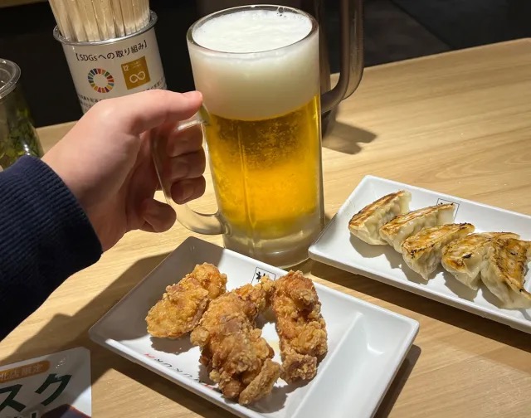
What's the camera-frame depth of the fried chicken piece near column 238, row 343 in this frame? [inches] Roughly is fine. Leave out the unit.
20

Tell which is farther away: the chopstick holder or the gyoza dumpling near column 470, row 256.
chopstick holder

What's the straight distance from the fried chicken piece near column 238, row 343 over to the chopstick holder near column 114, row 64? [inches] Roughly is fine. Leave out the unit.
12

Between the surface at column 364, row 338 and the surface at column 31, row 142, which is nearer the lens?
surface at column 364, row 338

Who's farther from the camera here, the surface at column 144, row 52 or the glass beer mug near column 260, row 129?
surface at column 144, row 52

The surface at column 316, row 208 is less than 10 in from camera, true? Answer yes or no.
No

